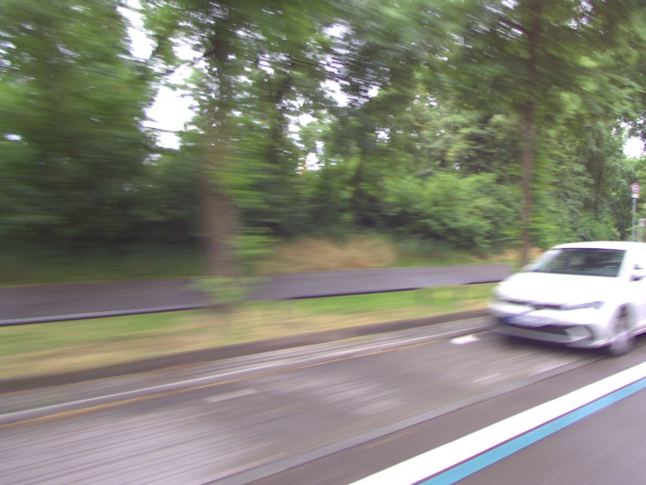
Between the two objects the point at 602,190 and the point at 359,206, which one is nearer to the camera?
the point at 359,206

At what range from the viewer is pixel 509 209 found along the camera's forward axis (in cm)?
2032

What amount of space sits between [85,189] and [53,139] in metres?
2.40

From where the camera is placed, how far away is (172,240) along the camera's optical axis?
12387 mm

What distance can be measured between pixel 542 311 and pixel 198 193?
11.1 m

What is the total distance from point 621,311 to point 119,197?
10.8m

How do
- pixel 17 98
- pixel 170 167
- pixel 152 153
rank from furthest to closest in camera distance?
pixel 152 153 → pixel 170 167 → pixel 17 98

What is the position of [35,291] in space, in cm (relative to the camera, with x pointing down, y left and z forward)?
(82, 494, 893)

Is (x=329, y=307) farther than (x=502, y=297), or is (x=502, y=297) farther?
(x=329, y=307)

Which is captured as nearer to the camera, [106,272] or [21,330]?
[21,330]

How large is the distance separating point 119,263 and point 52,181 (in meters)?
2.11

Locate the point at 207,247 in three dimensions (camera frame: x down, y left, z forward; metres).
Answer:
(0.13, 2.95, 13.05)

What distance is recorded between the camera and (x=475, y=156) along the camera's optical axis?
24158mm

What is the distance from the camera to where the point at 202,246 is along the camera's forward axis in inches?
530

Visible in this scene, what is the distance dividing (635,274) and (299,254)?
9389mm

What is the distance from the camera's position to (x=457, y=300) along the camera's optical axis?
363 inches

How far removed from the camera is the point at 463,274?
14.4 meters

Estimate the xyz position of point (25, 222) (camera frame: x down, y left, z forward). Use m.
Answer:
(-0.39, 5.88, 10.26)

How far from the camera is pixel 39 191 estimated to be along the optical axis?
10.9 metres

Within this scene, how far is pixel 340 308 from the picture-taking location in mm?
8082

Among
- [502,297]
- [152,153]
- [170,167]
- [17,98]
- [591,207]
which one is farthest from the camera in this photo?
[591,207]

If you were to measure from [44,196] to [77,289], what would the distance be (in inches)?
108

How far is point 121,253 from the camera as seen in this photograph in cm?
1174
